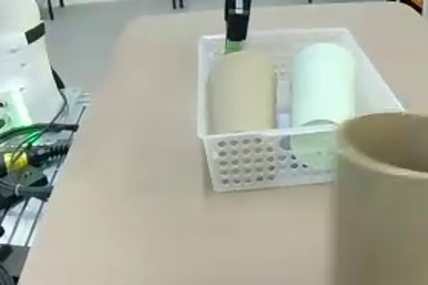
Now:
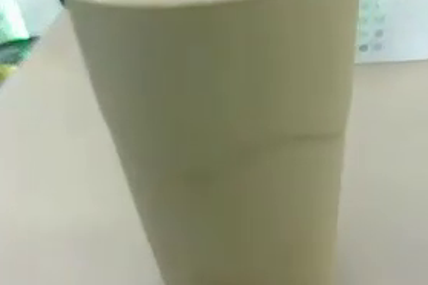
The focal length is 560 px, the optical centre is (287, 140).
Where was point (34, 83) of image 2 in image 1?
[79, 197]
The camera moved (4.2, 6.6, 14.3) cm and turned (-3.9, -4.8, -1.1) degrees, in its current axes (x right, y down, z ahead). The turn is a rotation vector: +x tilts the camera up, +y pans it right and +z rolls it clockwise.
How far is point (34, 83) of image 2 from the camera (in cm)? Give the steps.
Same point in image 1: (79, 197)
Lens distortion: too large to triangulate
Depth ≈ 43.9 cm
